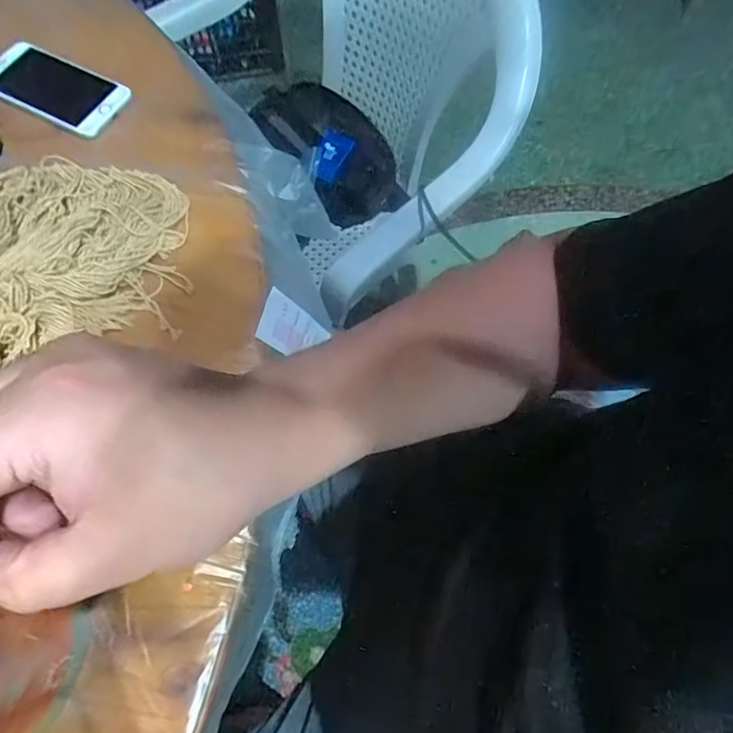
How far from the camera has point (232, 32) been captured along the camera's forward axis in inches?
50.20

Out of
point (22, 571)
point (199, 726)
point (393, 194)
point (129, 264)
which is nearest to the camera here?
point (22, 571)

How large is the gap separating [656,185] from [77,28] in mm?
1525

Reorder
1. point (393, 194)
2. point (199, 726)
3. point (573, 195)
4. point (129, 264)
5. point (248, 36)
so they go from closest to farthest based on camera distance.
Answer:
point (199, 726) < point (129, 264) < point (393, 194) < point (248, 36) < point (573, 195)

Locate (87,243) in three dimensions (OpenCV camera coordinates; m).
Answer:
(-0.209, -0.093, 0.382)

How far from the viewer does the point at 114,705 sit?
29.5 centimetres

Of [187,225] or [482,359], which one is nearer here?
[482,359]

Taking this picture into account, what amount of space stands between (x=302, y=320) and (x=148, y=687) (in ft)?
0.87

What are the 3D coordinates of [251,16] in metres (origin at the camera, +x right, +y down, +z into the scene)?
(-0.276, -0.844, 1.231)

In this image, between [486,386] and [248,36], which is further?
[248,36]

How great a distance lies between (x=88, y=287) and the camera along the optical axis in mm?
374

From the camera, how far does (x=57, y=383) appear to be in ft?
0.53

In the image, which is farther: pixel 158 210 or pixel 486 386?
pixel 158 210

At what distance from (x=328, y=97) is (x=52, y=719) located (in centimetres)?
86.0

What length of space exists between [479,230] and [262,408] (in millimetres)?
1243

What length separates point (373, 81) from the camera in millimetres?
802

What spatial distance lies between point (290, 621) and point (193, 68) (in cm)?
92.4

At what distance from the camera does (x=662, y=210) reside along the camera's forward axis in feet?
0.95

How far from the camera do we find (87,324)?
14.61 inches

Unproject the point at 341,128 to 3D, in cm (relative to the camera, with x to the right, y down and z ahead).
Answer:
(-4.2, -39.9, 86.0)

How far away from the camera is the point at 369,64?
0.79 metres

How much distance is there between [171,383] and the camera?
18.7 centimetres

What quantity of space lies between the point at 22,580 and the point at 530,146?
4.891 feet
